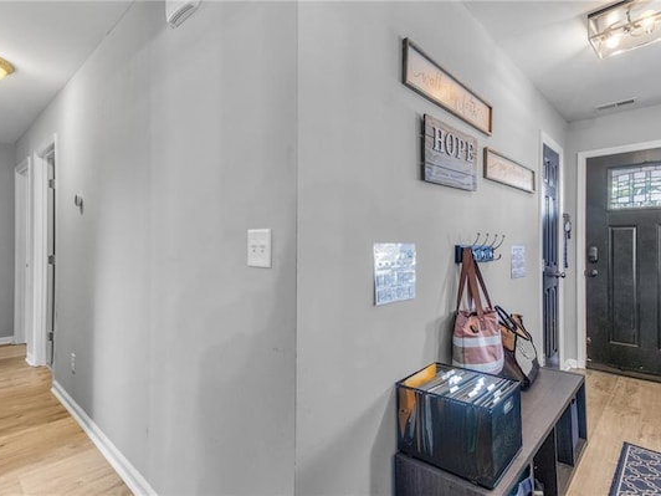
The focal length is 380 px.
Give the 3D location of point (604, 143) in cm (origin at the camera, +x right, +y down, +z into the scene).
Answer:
(252, -96, 339)

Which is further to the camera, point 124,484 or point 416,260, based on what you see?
point 124,484

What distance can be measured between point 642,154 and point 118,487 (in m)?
4.40

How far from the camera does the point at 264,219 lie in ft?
3.84

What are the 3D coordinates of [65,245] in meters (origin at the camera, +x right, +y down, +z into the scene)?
(-1.94, -0.02, 2.85)

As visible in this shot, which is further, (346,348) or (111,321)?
(111,321)

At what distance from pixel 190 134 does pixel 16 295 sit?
4.48 m

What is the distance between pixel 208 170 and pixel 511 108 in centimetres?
195

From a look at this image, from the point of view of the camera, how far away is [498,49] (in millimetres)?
2220

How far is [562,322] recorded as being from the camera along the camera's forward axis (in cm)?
340

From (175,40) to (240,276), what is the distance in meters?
1.09

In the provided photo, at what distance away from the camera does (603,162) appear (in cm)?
339

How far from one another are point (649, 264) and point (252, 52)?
3.62m

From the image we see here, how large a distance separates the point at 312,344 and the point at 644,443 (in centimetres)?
234

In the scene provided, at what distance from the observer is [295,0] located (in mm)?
1070

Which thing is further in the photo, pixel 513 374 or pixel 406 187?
pixel 513 374

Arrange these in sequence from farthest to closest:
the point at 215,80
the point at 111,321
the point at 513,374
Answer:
the point at 111,321 > the point at 513,374 > the point at 215,80

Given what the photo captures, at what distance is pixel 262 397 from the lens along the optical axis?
46.2 inches

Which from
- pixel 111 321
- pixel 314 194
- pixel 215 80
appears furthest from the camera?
pixel 111 321

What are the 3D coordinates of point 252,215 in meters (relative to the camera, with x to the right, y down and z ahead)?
(-0.24, -0.10, 1.21)

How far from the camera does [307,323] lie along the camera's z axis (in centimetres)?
109

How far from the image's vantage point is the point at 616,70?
252 centimetres

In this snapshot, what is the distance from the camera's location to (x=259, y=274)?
3.89 ft
